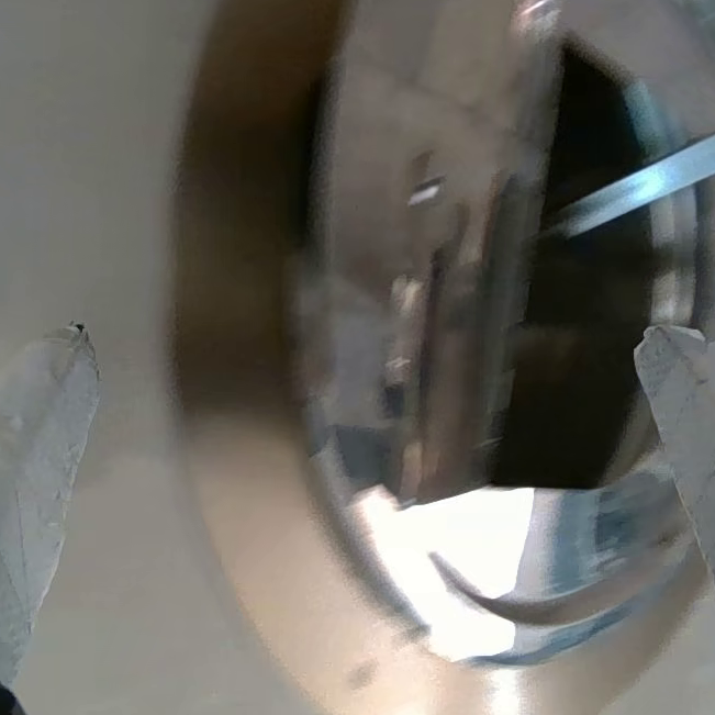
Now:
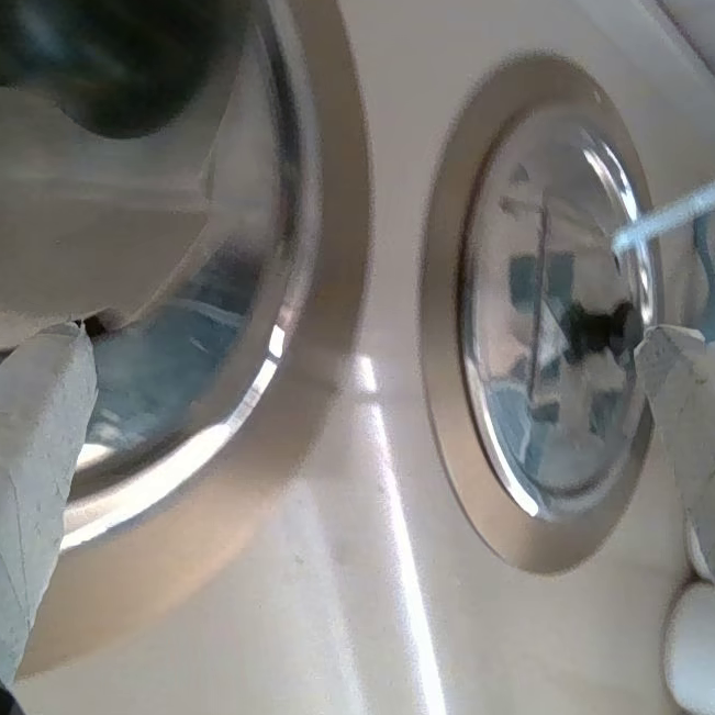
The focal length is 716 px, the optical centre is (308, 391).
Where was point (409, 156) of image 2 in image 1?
out of view
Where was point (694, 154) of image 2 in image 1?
out of view
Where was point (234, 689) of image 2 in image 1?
out of view
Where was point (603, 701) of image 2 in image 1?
out of view
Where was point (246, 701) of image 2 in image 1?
out of view
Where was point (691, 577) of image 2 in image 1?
out of view
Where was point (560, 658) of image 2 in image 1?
out of view
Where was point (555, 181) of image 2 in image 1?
out of view
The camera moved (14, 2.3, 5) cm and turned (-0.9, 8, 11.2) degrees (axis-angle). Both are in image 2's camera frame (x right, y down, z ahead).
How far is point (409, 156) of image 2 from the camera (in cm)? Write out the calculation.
Same point in image 1: out of view, so can't triangulate
Estimated depth: about 32.6 cm
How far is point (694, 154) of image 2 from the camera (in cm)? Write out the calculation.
Same point in image 1: out of view, so can't triangulate
Estimated depth: about 57.5 cm
